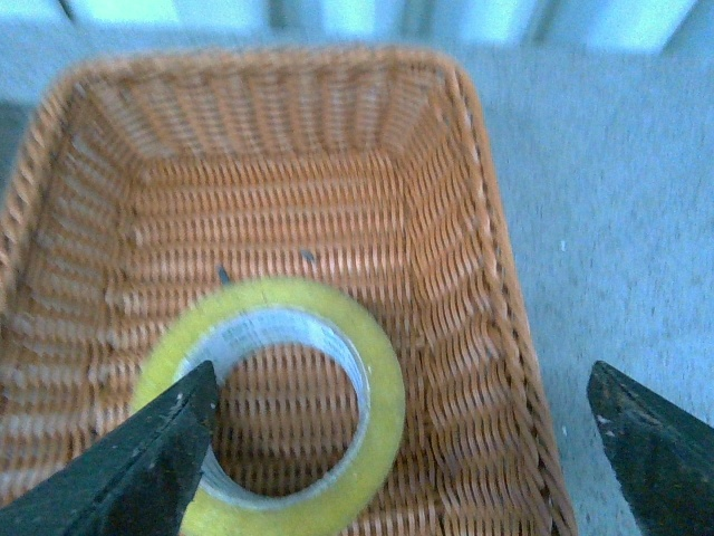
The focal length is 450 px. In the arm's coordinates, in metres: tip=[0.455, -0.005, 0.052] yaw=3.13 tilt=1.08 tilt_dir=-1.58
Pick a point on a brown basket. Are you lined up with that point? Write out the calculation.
Brown basket: at (336, 168)
Going straight down, the gripper lands at: (376, 442)
Error right in the picture ~ -0.023 m
Error up in the picture ~ 0.176 m
Picture right, in the arm's axes = (cos(yaw), sin(yaw)) = (cos(3.13), sin(3.13)) = (-1.000, 0.012)
Picture up, in the arm's axes = (-sin(yaw), cos(yaw)) = (-0.012, -1.000)
Move = error right * picture right + error up * picture up = -0.023 * (-1.000, 0.012) + 0.176 * (-0.012, -1.000) = (0.021, -0.176) m
Target = tip + move = (0.455, -0.005) + (0.021, -0.176) = (0.476, -0.181) m
Length of the move = sqrt(0.021**2 + (-0.176)**2) = 0.177 m
Lined up (within 0.02 m)? 0.177 >= 0.02, so no
